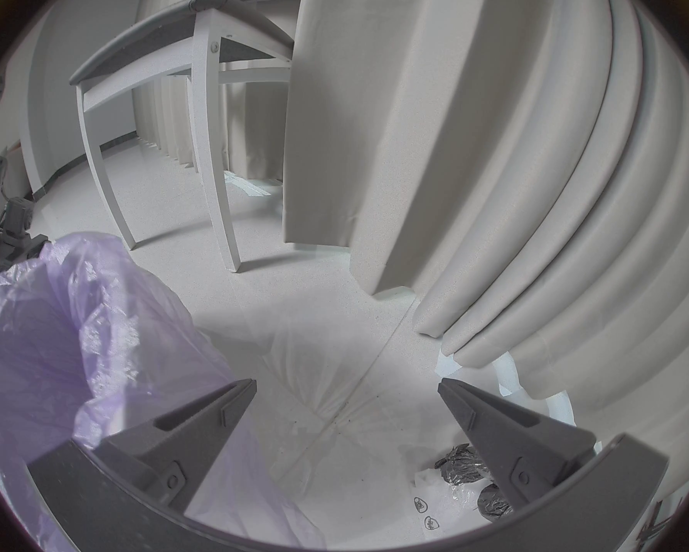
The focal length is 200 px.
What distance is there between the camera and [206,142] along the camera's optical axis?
0.662 ft

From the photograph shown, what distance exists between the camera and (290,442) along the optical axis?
0.21 meters

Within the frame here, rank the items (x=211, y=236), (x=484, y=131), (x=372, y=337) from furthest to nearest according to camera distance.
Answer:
(x=211, y=236) → (x=372, y=337) → (x=484, y=131)

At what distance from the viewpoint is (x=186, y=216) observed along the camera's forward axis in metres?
0.48

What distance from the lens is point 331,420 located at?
23.8 centimetres

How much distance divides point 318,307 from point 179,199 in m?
0.63

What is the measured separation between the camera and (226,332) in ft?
0.96

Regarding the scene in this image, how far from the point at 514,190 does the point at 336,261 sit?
35.5 centimetres

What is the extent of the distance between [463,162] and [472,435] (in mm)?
278

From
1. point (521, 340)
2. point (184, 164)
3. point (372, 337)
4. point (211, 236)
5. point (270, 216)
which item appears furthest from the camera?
point (184, 164)

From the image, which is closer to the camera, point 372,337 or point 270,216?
point 372,337

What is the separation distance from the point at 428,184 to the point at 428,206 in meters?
0.04

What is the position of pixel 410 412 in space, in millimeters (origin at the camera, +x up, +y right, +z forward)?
(-206, 101, 256)

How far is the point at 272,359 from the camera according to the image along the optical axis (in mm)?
281

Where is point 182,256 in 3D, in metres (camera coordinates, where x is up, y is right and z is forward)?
(0.047, -0.369, 0.380)

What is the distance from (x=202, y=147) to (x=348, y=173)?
23.2 cm

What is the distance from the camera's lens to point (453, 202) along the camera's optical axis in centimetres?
25.6

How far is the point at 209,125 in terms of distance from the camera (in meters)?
0.19

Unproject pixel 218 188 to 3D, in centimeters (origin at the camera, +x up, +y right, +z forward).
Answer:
(13.2, -18.8, 25.7)

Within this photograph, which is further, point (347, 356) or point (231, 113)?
point (231, 113)

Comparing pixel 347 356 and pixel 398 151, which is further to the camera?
pixel 347 356

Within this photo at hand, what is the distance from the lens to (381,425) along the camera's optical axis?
0.786ft

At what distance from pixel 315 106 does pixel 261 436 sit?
1.552ft
